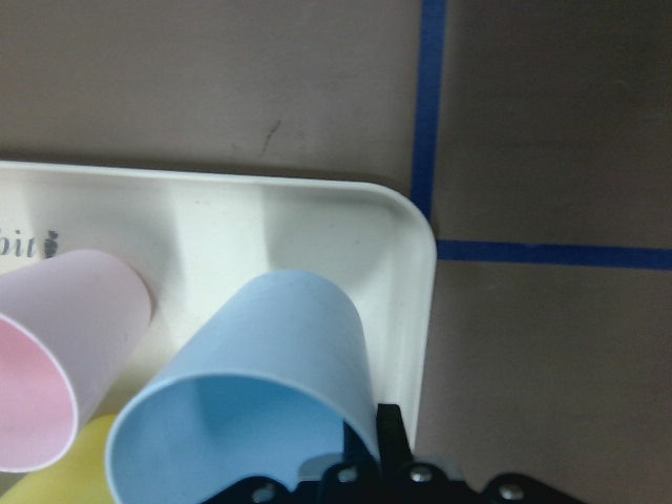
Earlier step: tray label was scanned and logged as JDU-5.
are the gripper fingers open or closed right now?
Looks closed

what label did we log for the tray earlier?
The tray label was logged as JDU-5.

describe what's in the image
A white tray on a grey-brown surface marked with blue lines holds pink, blue and yellow plastic cups lying on their sides, with part of a black gripper at the bottom edge.

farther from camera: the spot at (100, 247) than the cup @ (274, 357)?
Yes

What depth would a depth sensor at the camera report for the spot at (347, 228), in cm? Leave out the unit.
22.8

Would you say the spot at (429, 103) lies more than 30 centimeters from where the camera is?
No

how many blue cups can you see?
Just one

